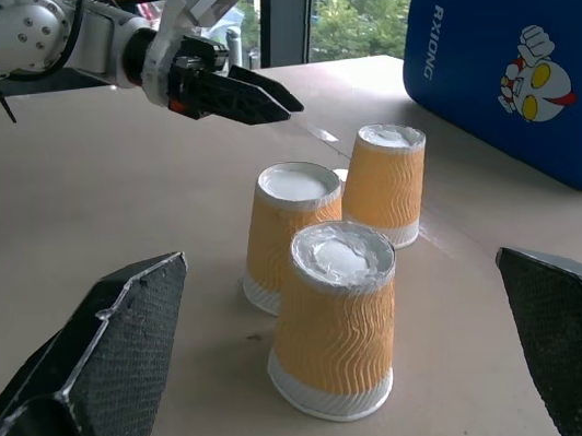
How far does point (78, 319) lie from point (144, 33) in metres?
0.350

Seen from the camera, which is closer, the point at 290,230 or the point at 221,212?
the point at 290,230

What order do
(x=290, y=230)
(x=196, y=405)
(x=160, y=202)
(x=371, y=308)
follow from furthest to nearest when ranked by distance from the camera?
(x=160, y=202) > (x=290, y=230) > (x=196, y=405) > (x=371, y=308)

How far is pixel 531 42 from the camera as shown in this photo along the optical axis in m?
0.434

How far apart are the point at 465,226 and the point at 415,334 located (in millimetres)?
142

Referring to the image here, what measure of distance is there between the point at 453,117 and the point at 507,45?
0.389ft

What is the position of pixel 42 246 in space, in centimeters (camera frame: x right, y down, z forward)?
(-19.6, 2.3, 34.2)

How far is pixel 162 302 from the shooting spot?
89 mm

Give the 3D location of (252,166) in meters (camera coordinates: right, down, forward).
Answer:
(-0.041, -0.055, 0.461)

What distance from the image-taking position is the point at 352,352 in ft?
0.681

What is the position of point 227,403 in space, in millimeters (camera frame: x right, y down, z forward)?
(-34, 99, 229)

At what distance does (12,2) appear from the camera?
330 mm

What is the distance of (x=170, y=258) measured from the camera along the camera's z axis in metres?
0.094

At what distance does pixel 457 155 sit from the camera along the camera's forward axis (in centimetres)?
48.8

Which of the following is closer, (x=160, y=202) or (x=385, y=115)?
(x=160, y=202)

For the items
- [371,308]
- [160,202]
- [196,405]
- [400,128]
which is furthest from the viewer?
[160,202]

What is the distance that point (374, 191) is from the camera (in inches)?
13.32

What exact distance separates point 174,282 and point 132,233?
28.2 centimetres

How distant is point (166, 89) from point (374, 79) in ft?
1.589

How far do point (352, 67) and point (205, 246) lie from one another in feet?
1.922

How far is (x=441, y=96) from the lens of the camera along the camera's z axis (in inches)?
22.58

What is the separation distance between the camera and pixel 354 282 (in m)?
0.197
